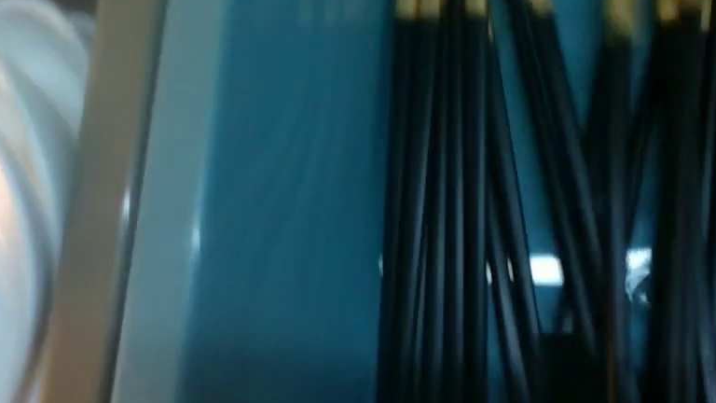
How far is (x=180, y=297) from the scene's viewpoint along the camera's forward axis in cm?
16.5

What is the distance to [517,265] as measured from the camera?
0.232 meters

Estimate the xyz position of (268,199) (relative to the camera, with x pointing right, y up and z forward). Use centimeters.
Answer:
(-1.9, 0.1, 18.8)

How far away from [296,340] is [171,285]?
0.045 meters

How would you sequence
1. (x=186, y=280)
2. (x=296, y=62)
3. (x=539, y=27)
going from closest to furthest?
(x=186, y=280)
(x=296, y=62)
(x=539, y=27)

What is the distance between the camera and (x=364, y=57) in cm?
23.4

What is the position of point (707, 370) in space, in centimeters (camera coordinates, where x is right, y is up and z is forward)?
(9.0, -4.4, 21.3)

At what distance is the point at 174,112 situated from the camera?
0.170 metres

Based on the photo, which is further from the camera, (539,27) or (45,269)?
(539,27)

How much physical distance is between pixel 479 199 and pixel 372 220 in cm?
3.1

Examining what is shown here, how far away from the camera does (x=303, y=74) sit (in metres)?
0.200

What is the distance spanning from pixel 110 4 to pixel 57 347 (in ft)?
0.225

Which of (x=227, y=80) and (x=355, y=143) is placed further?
(x=355, y=143)

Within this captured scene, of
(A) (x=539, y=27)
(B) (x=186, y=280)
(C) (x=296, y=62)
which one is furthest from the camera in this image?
(A) (x=539, y=27)

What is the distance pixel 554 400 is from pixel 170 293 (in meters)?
0.092

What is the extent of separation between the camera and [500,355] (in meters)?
0.233

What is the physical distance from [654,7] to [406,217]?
0.094 metres

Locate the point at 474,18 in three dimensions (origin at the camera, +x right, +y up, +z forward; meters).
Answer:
(0.033, 0.053, 0.241)

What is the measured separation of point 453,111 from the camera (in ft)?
0.786

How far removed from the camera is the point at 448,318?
233mm

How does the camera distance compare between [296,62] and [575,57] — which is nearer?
[296,62]

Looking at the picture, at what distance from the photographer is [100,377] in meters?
0.166

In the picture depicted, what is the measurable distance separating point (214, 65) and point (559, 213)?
0.109 m
